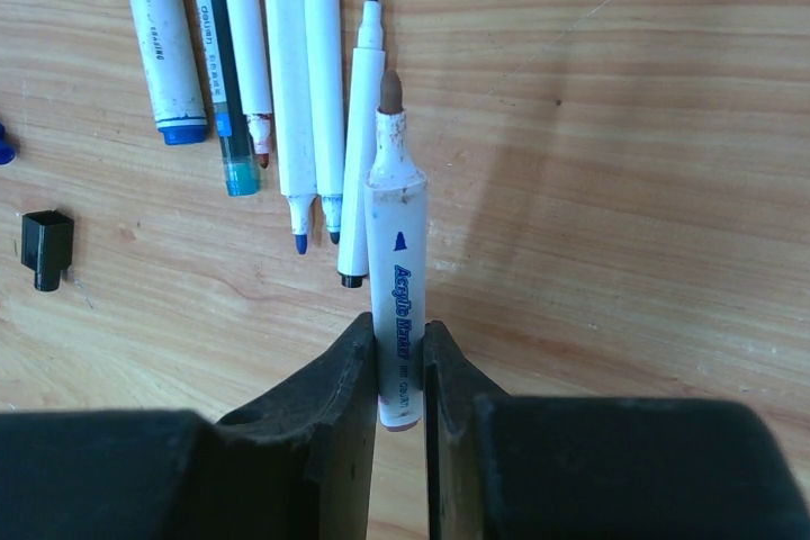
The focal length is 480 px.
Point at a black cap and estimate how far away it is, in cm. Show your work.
Pixel: (45, 225)
Endpoints: (44, 291), (48, 211)
Apparent size = √((48 − 44)² + (291 − 211)²) = 80 px
Real size ≈ 3.4 cm
Depth = focal length × real size / apparent size = 480 × 3.4 / 80 = 20.4 cm
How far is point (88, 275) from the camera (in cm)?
20.7
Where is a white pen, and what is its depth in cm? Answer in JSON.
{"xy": [367, 53], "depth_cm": 13.2}
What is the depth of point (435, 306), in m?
0.155
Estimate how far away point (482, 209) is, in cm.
14.2
